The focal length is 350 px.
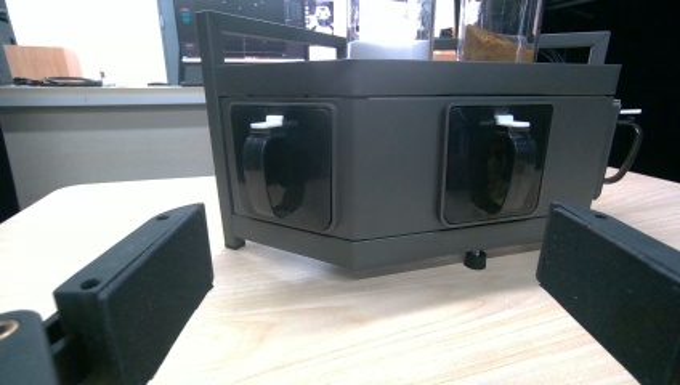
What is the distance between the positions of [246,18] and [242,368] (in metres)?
0.197

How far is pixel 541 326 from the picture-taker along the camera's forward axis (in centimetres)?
16.9

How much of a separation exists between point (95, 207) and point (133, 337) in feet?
1.044

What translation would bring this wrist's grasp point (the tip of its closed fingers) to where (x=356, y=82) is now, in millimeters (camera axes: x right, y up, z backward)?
(-2, 60, -53)

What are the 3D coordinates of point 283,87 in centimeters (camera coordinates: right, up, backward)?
(-3.0, 5.6, -18.5)

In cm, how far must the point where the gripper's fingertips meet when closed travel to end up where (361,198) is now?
7.0

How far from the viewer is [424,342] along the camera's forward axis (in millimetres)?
158

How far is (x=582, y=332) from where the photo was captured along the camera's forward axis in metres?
0.163

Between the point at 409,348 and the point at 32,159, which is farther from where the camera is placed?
the point at 32,159

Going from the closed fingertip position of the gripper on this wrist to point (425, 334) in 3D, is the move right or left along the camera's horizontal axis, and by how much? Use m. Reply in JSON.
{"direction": "right", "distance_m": 0.031}

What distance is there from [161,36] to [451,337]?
145.73 inches

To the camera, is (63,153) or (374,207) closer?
(374,207)

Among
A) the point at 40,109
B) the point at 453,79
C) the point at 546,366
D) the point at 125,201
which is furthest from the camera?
the point at 40,109

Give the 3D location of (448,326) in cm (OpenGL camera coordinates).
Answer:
(5.3, -6.5, -16.8)

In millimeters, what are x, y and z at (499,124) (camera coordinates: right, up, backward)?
(85, 37, -186)

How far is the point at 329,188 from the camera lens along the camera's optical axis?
0.607 feet

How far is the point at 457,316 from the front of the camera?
0.176 metres

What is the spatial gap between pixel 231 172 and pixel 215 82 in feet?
0.180

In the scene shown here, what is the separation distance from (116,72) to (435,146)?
3781 millimetres

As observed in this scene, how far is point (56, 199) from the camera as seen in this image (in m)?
0.339

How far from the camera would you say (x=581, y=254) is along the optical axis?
80mm

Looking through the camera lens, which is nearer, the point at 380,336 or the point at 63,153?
the point at 380,336

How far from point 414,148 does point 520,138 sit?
5.4 centimetres

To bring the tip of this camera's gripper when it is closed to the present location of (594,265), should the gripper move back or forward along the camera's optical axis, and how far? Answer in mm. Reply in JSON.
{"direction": "back", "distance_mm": 37}

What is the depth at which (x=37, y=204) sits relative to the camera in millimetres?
325

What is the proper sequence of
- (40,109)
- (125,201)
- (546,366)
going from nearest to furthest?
(546,366) < (125,201) < (40,109)

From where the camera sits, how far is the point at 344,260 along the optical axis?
195 mm
